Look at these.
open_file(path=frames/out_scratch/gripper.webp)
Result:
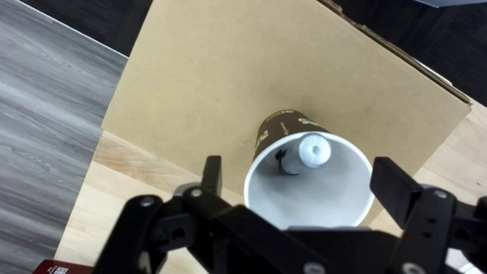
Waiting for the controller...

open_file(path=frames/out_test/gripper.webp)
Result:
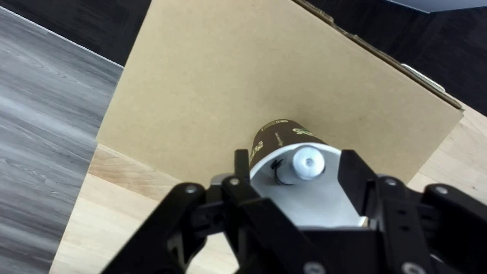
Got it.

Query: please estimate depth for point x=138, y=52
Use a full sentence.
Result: In camera coordinates, point x=138, y=52 has a depth of 10.0 inches.
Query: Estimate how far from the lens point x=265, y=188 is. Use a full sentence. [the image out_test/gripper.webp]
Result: The camera depth at point x=265, y=188 is 10.1 inches.
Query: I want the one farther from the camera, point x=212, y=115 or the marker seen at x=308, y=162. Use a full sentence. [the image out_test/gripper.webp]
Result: Of point x=212, y=115 and the marker seen at x=308, y=162, the one with the larger depth is point x=212, y=115.
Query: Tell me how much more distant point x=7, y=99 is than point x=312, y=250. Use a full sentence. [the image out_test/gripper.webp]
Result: The depth of point x=7, y=99 exceeds that of point x=312, y=250 by 43.8 inches.
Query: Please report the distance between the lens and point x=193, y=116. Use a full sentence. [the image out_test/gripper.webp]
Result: Point x=193, y=116 lies at roughly 10.9 inches from the camera.
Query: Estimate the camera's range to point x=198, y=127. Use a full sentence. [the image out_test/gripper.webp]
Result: The estimated depth of point x=198, y=127 from the camera is 11.0 inches.
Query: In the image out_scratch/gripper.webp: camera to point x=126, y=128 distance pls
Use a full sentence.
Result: From the lens, point x=126, y=128 is about 11.1 inches away.
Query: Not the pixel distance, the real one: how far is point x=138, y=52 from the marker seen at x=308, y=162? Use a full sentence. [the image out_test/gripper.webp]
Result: Point x=138, y=52 and the marker seen at x=308, y=162 are 7.5 inches apart.
